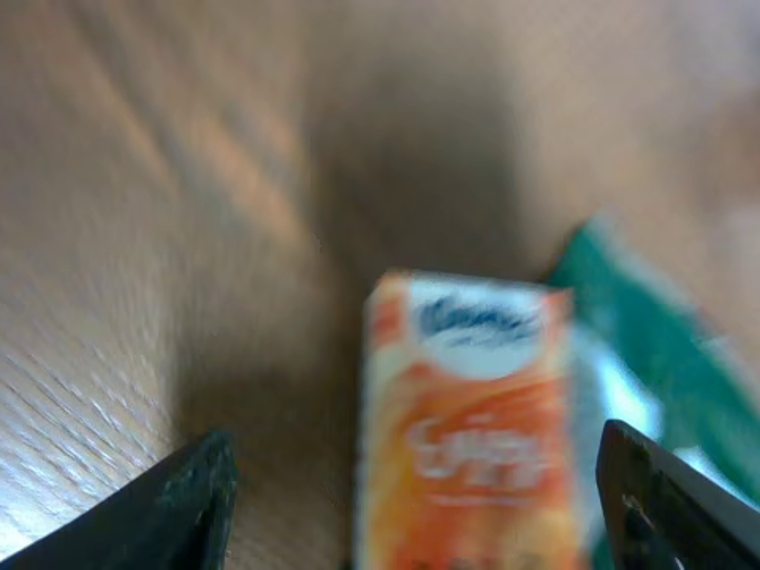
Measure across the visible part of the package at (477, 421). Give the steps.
Actual size ≈ 5.0 cm
Edge pixels: (363, 421), (567, 421)
Size in the image = 567 − 363 = 204 px
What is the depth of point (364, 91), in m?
0.16
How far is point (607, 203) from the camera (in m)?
0.19
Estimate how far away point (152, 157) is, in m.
0.13
